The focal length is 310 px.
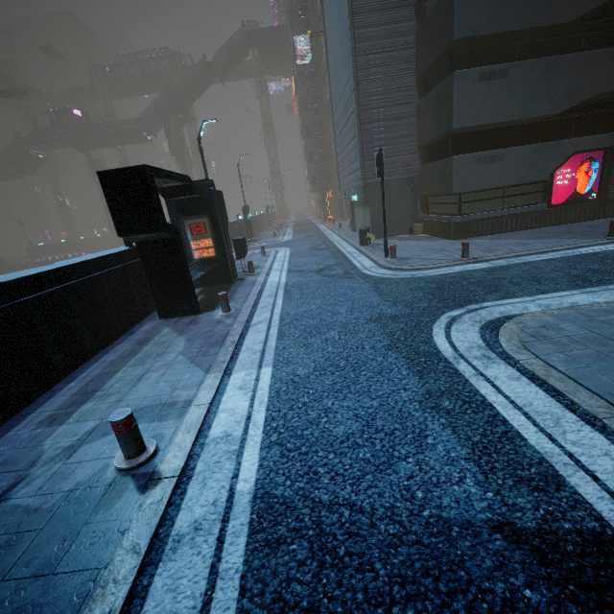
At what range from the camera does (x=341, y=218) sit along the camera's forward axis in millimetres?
39250

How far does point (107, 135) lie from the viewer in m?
49.0

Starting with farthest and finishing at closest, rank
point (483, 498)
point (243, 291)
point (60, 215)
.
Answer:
point (60, 215)
point (243, 291)
point (483, 498)

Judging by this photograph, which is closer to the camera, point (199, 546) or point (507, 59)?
point (199, 546)

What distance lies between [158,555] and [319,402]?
226cm

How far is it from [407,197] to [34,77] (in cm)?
10515

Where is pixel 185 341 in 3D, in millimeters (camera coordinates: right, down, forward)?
(-2735, 767, 6918)

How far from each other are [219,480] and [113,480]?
123 cm

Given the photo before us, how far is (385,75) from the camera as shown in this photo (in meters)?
15.2

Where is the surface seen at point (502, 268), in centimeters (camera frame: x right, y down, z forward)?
(565, -112, 888)

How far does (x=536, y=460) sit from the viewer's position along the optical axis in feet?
9.39

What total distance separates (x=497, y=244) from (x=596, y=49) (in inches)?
386

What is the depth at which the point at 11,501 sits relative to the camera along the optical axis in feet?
10.7

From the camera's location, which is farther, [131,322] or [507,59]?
[507,59]

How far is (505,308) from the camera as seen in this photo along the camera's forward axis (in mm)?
6191

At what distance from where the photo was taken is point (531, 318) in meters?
5.58

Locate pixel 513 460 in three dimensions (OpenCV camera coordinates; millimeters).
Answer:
(1949, 1443, 2895)

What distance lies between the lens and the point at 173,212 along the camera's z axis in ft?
36.0

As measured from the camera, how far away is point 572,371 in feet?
12.9

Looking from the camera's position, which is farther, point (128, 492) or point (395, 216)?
point (395, 216)

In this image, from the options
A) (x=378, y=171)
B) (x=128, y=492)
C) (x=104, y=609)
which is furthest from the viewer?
(x=378, y=171)

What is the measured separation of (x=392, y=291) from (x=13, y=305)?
7875 millimetres

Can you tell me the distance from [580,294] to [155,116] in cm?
5929
